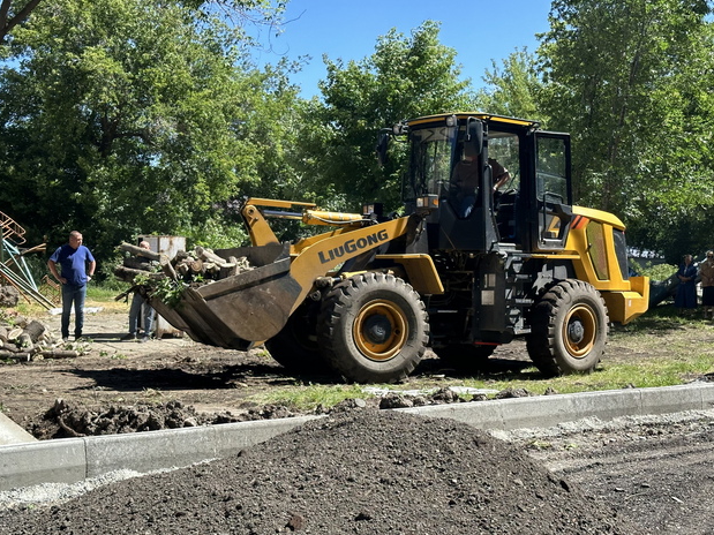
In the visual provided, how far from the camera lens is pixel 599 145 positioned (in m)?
18.7

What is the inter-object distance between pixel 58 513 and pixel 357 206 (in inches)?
833

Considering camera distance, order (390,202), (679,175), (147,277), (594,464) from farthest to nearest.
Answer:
(390,202)
(679,175)
(147,277)
(594,464)

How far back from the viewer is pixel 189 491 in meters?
4.76

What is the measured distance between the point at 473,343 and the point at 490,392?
2.30 meters

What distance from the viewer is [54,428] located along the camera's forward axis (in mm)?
7168

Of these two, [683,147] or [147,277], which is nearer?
[147,277]

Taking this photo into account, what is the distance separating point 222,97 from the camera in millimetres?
32063

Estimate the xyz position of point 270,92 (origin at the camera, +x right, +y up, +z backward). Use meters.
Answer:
(-4.96, 10.01, -51.41)

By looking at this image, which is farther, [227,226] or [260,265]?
[227,226]

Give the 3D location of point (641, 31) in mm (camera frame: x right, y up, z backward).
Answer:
(5737, 4750, -18115)

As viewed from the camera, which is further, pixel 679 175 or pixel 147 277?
pixel 679 175

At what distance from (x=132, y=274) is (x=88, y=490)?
4764mm

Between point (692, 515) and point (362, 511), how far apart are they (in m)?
2.05

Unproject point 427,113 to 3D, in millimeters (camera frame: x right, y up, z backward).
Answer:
(1935, 4235, -24700)

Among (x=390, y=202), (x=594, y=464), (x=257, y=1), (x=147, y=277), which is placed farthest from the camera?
(x=390, y=202)

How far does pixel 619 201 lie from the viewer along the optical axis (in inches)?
733

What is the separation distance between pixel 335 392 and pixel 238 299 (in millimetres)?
1478

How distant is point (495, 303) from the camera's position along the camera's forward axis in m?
10.9

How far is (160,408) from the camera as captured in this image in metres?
7.45

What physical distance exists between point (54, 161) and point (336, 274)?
2204cm

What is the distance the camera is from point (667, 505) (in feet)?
17.8

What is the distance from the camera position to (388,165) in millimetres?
24912
